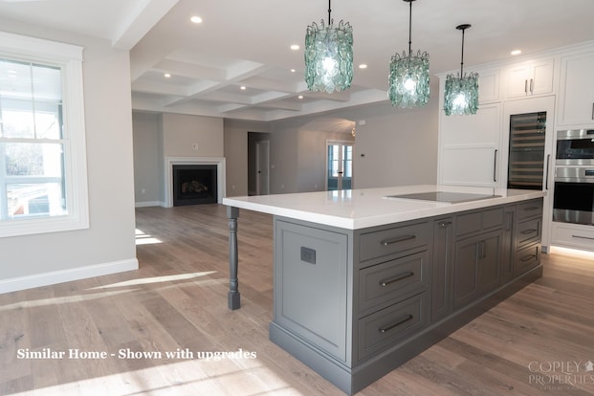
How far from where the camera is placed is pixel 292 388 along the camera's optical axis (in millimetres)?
1743

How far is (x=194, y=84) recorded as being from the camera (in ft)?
22.9

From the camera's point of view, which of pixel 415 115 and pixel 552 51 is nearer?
pixel 552 51

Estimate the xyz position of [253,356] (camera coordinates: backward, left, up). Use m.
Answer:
(-2.04, 0.26, -0.92)

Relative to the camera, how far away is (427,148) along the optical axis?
721 centimetres

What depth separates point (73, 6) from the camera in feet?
9.14

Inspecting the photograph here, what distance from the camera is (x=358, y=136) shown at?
8.66m

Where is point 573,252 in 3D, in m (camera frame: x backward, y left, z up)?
(-4.39, -3.49, -0.68)

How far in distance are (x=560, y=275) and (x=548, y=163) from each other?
1.47 metres

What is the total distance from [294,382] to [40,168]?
9.98 ft

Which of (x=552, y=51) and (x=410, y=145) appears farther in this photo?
(x=410, y=145)

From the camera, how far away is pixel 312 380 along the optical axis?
182cm

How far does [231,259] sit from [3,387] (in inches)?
54.0

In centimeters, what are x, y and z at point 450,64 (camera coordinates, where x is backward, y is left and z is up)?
(-474, -208, 182)

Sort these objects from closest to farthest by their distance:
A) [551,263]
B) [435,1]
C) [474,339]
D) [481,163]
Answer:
[474,339] < [435,1] < [551,263] < [481,163]

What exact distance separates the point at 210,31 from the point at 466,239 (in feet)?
10.3

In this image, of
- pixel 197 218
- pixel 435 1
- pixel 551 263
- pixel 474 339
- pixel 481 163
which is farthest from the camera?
pixel 197 218

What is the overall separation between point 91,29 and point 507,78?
4841 mm

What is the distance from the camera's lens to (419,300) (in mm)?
2041

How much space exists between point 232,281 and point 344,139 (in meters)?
9.86

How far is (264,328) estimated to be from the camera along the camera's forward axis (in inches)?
94.0

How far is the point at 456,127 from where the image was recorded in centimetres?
507

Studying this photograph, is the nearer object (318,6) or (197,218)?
(318,6)
